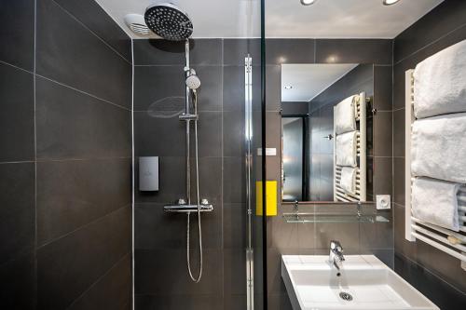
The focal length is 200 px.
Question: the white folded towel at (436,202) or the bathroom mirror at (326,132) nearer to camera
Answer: The white folded towel.

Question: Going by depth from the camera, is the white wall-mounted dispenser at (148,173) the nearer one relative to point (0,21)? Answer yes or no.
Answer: No.

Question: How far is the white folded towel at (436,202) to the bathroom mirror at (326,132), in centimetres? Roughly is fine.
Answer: 61 cm.

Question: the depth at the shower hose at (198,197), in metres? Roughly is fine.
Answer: 1.22 m.

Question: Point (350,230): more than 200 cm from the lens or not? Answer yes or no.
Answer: No.

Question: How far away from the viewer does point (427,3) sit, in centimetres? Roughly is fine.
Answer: 104 cm.

